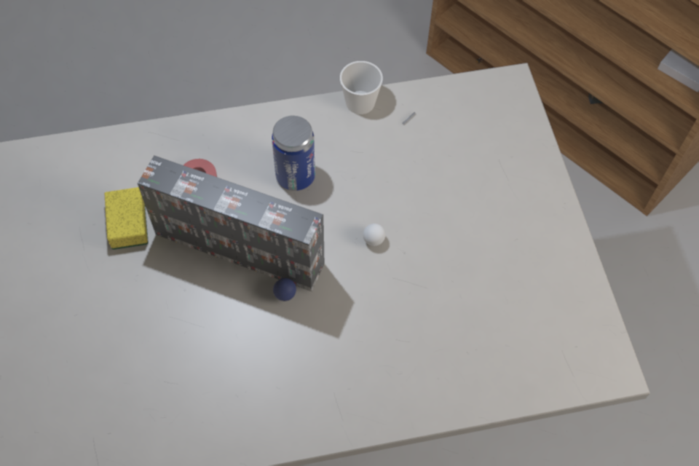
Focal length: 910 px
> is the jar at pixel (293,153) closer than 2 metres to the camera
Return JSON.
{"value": true}
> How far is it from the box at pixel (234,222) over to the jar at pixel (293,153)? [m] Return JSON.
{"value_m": 0.18}
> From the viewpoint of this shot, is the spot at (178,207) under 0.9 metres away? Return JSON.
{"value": false}
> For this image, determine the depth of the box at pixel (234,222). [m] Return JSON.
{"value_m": 1.47}
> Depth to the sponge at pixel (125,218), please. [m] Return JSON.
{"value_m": 1.61}
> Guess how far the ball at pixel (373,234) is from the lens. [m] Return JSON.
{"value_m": 1.60}
